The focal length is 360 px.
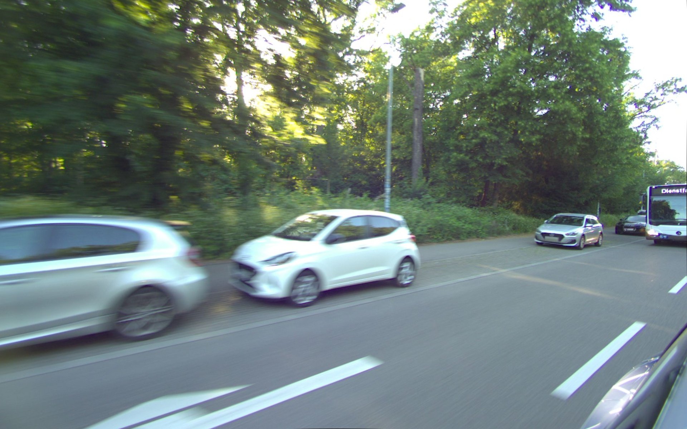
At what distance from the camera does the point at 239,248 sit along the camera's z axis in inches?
245

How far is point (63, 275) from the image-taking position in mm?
3659

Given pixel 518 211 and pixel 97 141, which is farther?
pixel 518 211

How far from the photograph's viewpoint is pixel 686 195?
16935mm

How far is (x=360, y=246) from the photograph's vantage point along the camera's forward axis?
6.34 meters

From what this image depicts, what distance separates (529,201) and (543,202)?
86 centimetres

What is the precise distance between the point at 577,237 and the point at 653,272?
5.99 m

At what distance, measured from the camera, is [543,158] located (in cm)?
2714

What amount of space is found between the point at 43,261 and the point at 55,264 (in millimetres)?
115

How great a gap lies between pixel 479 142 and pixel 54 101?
19319 mm

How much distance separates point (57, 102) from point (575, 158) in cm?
2874

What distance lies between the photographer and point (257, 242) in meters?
6.10

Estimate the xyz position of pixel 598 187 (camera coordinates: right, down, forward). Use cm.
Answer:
(1996, -173, 2726)

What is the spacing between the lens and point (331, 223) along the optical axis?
615 centimetres

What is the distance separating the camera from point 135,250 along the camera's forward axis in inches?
165

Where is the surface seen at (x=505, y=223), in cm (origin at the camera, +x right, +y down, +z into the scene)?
(984, 74, 2100)

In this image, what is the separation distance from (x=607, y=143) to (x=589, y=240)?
9.21 meters

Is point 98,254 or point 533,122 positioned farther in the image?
point 533,122

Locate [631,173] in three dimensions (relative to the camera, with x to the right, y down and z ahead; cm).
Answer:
(3035, -364, 3683)

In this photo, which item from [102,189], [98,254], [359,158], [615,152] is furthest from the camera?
[359,158]

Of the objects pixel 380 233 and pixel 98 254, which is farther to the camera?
pixel 380 233

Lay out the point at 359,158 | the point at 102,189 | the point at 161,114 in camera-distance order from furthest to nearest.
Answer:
the point at 359,158 > the point at 102,189 > the point at 161,114

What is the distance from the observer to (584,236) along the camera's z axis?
14846mm
